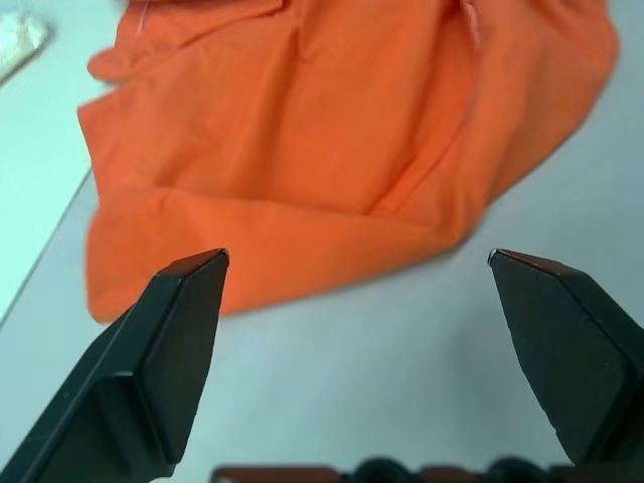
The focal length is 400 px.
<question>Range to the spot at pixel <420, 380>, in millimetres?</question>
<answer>147 mm</answer>
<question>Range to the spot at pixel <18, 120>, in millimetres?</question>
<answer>349 mm</answer>
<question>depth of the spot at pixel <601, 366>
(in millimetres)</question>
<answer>64 mm</answer>
